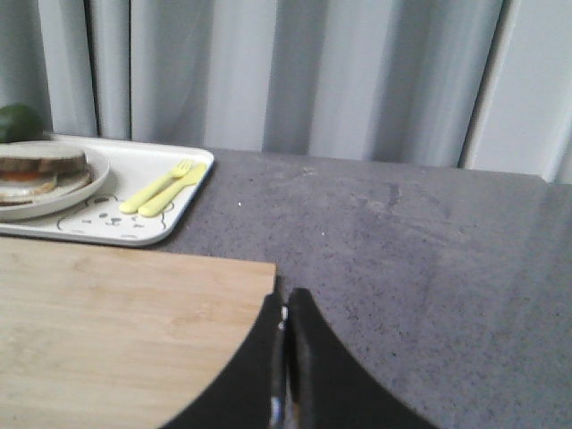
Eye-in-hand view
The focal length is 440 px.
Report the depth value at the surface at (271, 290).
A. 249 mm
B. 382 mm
B

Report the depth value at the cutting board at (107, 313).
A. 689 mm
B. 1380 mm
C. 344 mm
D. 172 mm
C

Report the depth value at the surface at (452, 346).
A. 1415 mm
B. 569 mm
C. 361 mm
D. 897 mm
C

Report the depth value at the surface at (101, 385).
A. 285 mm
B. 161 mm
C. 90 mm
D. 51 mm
A

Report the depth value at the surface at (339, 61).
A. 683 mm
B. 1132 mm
A

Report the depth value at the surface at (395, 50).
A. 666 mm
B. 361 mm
A

